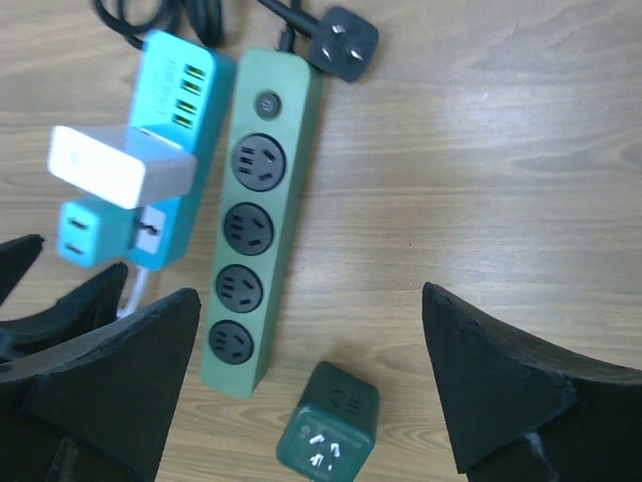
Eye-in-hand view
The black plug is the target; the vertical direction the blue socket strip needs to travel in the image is up.
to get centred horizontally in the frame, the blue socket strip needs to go right.
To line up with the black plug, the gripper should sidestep right.
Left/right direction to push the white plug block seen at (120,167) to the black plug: right.
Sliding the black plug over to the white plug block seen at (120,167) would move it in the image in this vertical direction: down.
